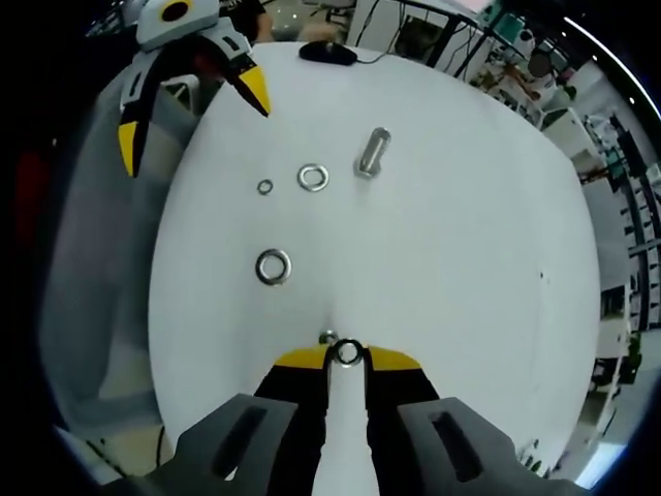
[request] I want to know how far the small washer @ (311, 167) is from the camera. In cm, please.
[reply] The depth is 23.7 centimeters.
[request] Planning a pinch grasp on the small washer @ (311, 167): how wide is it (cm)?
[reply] 3.4 centimeters
